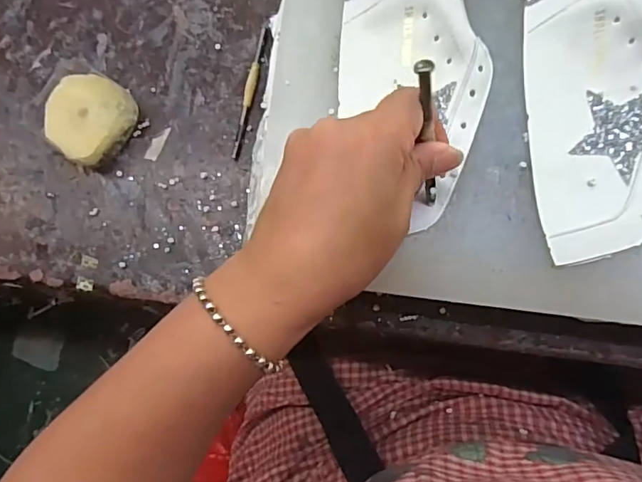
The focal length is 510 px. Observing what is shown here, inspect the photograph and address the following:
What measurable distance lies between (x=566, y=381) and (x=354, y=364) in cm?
20.0

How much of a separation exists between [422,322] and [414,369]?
0.16 metres

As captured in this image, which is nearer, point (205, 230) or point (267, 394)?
point (205, 230)

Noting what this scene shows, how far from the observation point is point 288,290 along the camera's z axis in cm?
22.6

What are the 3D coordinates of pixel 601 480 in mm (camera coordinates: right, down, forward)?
(150, 128, 273)

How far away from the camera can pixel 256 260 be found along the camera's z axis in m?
0.24

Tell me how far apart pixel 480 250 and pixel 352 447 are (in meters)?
0.21

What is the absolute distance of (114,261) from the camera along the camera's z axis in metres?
0.37

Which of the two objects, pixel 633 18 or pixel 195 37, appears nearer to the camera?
pixel 633 18

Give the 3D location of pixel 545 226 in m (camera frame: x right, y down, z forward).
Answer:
(0.130, -0.008, 0.300)

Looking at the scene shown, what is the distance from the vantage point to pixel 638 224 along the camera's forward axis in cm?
29.5

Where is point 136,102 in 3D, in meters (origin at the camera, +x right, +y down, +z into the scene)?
(-0.139, -0.103, 0.387)

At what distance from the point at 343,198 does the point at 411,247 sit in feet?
0.32

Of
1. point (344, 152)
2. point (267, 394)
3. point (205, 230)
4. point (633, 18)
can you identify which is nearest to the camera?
point (344, 152)

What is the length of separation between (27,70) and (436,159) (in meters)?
0.33

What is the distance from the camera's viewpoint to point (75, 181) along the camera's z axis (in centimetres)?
38.5

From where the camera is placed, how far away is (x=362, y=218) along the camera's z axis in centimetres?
23.1

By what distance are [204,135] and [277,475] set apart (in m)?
0.30

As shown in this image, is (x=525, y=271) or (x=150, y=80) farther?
(x=150, y=80)

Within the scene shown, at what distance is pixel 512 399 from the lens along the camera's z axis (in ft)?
1.48

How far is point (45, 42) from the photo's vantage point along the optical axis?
16.00 inches

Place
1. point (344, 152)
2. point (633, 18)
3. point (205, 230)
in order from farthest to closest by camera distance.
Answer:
point (205, 230) > point (633, 18) > point (344, 152)

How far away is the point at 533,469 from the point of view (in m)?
0.30
